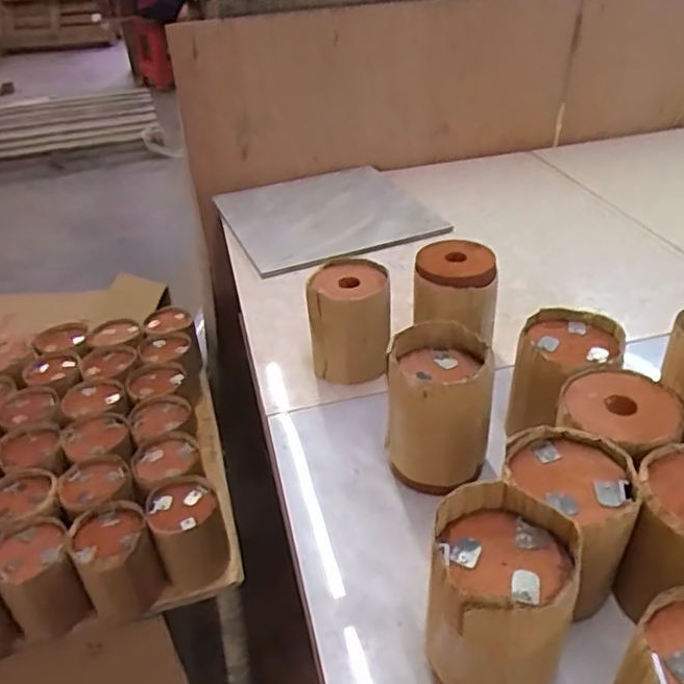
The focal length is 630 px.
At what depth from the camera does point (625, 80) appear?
127.5cm

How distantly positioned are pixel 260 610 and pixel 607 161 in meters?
1.094

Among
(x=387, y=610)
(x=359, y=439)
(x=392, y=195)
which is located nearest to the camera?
(x=387, y=610)

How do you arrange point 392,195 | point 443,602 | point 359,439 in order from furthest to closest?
1. point 392,195
2. point 359,439
3. point 443,602

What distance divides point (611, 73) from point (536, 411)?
103.9 centimetres

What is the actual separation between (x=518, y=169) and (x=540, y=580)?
3.125 feet

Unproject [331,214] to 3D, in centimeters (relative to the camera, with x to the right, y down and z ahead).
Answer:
(-1.7, -19.9, 97.9)

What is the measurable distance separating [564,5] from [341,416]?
960 mm

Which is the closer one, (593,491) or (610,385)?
(593,491)

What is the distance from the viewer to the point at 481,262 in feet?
2.046

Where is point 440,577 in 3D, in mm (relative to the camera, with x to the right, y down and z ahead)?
(54, 130, 352)

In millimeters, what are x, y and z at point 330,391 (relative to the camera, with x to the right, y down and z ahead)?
(-13, 52, 673)

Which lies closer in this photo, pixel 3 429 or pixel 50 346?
pixel 3 429

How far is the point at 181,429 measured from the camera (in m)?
0.858

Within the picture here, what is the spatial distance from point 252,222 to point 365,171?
305 millimetres

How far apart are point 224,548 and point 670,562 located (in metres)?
0.508

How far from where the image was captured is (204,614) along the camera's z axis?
127.4cm

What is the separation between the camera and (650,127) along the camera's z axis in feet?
4.418

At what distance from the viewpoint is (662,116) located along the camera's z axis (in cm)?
134.0

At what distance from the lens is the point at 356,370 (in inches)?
26.09

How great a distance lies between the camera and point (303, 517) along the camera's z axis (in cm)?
53.7

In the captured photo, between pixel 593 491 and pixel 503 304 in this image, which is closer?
pixel 593 491

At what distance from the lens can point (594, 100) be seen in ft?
4.181
